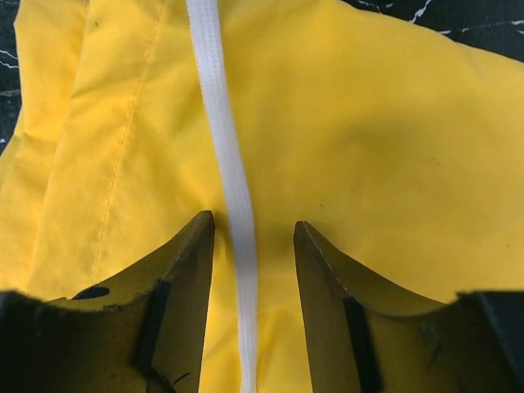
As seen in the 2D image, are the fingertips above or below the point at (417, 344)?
Above
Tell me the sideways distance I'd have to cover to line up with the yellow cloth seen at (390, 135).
Right 5.2 centimetres
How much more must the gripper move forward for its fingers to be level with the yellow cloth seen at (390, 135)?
1.8 centimetres
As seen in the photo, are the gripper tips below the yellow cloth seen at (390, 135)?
Yes
